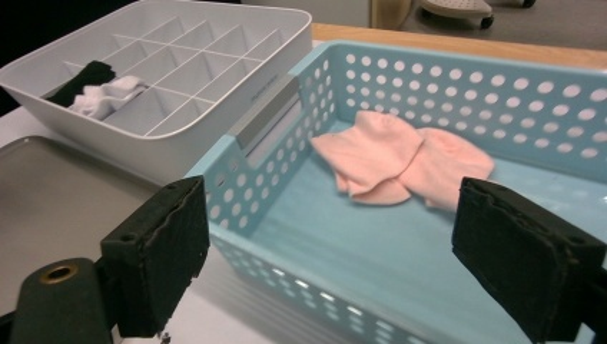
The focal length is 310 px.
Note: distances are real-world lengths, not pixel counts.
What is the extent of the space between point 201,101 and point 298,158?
0.109m

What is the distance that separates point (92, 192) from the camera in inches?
12.08

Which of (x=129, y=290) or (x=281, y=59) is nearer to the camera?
(x=129, y=290)

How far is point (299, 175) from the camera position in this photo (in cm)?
28.4

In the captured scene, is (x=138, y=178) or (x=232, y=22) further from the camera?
(x=232, y=22)

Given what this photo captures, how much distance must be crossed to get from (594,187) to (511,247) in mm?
237

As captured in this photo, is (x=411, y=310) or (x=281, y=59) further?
(x=281, y=59)

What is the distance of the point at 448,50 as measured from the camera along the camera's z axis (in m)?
0.435

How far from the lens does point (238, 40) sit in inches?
16.28

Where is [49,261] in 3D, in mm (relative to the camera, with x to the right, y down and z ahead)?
(-211, 74, 258)

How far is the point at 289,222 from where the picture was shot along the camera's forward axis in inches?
9.88

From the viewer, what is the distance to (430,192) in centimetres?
23.6

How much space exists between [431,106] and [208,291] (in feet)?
0.775

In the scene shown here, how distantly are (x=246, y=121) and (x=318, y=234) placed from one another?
0.101 meters

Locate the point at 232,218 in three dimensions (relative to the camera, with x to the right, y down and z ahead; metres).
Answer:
(-0.049, 0.032, 0.221)

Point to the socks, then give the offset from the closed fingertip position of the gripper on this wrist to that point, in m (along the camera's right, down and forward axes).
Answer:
[401,164], offset (0.074, -0.016, 0.146)

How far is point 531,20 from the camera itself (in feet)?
5.182

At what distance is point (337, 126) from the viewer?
1.059 feet
